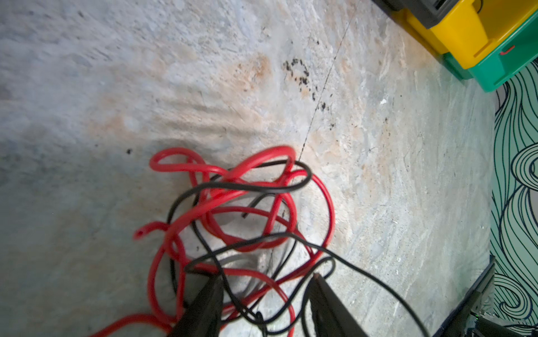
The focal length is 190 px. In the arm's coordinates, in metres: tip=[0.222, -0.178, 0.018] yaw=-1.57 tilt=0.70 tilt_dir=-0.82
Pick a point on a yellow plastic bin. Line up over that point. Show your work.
Yellow plastic bin: pixel (468, 34)
Spot straight below the gripper: (253, 273)
Gap right in the picture ≈ 0.224 m
Gap up in the picture ≈ 0.179 m
Picture right, in the arm's axes = (cos(yaw), sin(yaw)) = (cos(-1.57), sin(-1.57)) = (0.001, -1.000)
Picture up, in the arm's axes = (-sin(yaw), cos(yaw)) = (1.000, 0.001)
Move = gap right × picture right + gap up × picture up = 0.224 × (0.001, -1.000) + 0.179 × (1.000, 0.001) = (0.179, -0.224) m
Target = tip + move = (0.222, -0.178) + (0.179, -0.224) = (0.401, -0.402) m
Distance to move = √(0.179² + (-0.224)²) = 0.287 m
Lined up before the move (within 0.02 m)? 0.287 ≥ 0.02, so no
